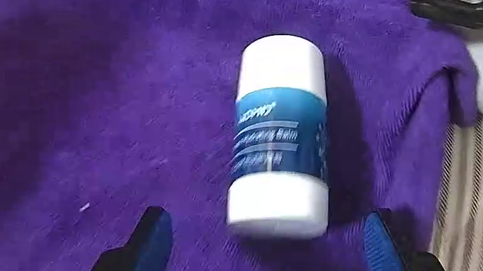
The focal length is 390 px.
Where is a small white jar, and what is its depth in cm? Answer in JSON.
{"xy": [279, 146], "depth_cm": 13.1}
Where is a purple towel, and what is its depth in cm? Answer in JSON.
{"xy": [80, 100], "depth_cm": 18.3}
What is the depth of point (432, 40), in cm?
14.4
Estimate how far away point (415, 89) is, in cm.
14.6
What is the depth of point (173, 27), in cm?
19.4
